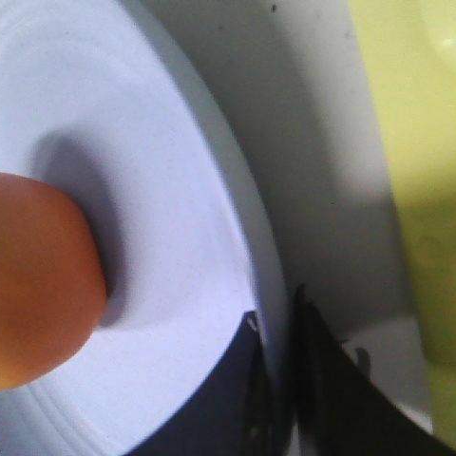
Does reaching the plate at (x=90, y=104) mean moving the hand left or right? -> Left
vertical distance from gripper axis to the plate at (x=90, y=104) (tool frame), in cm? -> Up by 5.2 cm
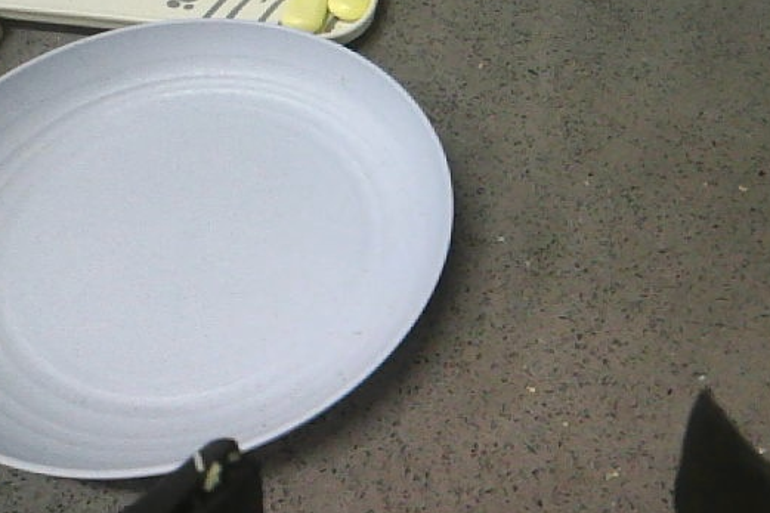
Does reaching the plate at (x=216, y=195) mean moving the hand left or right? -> Left
